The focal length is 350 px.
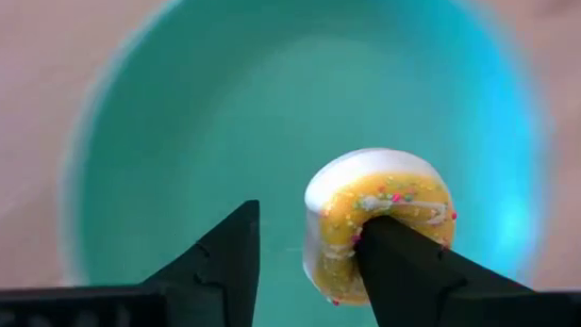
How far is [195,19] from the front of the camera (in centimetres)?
11.9

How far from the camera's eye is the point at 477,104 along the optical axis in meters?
0.164

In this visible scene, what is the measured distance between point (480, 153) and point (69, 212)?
18.8 centimetres

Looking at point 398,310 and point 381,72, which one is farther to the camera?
point 381,72

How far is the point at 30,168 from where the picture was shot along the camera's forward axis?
0.430 ft

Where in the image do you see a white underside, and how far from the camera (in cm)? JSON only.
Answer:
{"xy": [371, 162], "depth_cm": 9.3}

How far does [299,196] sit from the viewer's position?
15.8cm

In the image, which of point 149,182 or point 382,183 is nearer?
point 382,183

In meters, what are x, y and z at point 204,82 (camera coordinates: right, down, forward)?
(-0.034, -0.032, 0.135)

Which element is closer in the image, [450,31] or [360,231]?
[360,231]

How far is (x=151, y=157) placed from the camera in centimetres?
13.3

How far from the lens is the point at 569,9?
0.182m

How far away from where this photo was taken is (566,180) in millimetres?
202

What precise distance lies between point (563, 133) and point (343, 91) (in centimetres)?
13.7

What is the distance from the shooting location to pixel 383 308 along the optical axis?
8.6 cm

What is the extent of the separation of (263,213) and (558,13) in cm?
18.4

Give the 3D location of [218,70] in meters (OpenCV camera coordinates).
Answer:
(-0.029, -0.037, 0.136)

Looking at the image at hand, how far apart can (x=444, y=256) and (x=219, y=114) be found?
0.331 feet
